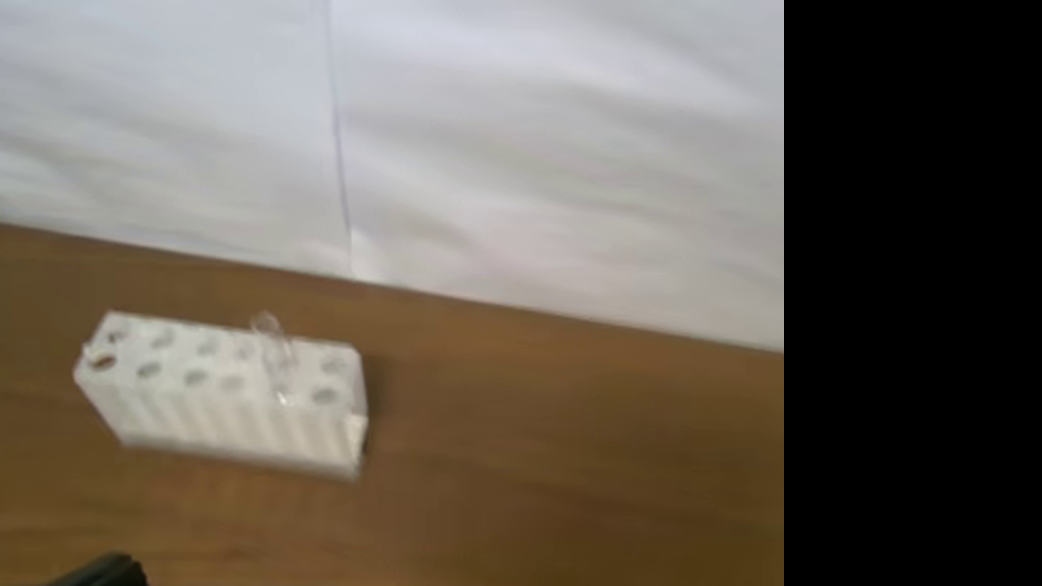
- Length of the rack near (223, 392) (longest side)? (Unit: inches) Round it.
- About 8 inches
